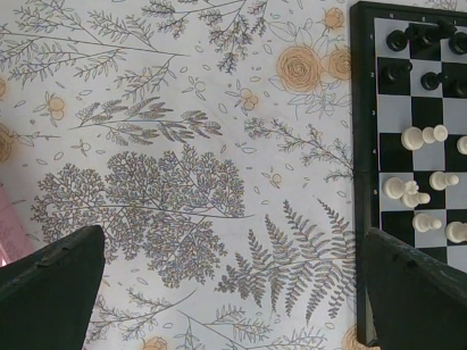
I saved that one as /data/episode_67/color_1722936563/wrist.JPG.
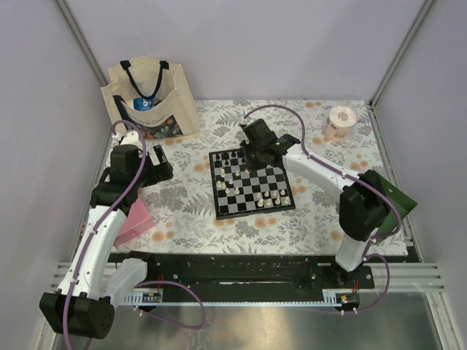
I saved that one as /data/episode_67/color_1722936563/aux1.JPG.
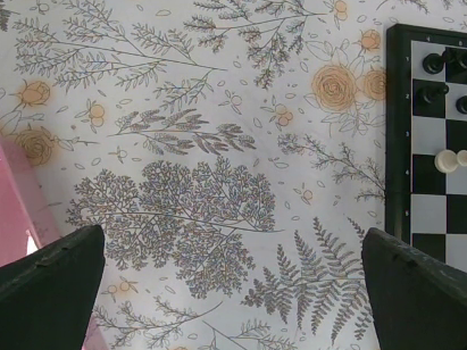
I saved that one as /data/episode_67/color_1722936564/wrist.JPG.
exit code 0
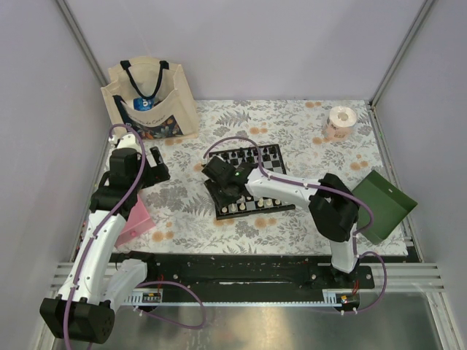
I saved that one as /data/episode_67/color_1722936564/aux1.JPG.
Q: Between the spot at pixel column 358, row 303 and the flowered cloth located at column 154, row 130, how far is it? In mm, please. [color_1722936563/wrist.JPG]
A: About 218 mm.
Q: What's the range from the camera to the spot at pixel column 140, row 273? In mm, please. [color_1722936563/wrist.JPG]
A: About 326 mm.
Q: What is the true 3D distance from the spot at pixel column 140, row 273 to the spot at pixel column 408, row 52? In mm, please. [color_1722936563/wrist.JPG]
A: About 283 mm.
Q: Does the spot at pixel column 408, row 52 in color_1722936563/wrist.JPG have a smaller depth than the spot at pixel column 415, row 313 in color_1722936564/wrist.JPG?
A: No.
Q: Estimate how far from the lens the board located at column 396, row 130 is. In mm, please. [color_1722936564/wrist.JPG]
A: About 362 mm.
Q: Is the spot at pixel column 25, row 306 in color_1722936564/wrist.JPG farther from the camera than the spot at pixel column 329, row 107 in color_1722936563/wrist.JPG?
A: No.
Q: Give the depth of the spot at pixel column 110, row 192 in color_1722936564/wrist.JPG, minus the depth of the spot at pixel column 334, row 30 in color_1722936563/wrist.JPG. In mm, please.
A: -51 mm.
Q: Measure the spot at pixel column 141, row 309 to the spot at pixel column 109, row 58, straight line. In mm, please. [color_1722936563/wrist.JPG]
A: About 187 mm.
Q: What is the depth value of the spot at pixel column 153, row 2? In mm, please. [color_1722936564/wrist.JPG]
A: About 344 mm.
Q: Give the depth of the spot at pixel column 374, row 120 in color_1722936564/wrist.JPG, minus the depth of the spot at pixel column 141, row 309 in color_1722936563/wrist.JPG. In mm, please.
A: 49 mm.
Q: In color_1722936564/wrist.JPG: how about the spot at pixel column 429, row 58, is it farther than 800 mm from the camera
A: No.
